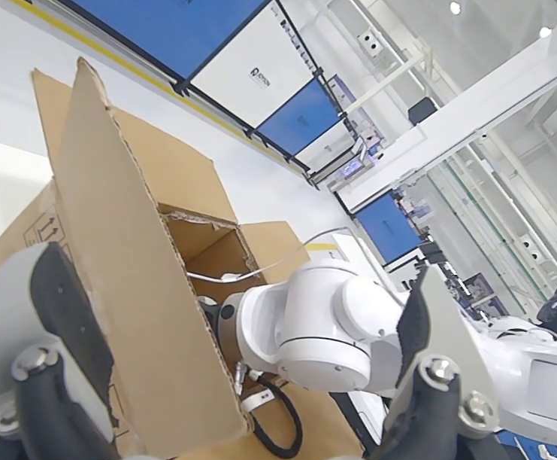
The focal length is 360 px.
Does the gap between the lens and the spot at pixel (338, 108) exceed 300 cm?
Yep.
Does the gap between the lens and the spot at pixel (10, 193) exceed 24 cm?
Yep.
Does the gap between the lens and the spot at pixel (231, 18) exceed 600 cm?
Nope.
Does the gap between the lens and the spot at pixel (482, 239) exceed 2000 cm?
Nope.
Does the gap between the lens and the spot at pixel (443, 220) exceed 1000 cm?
Nope.
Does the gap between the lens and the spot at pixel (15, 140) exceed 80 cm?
Yep.
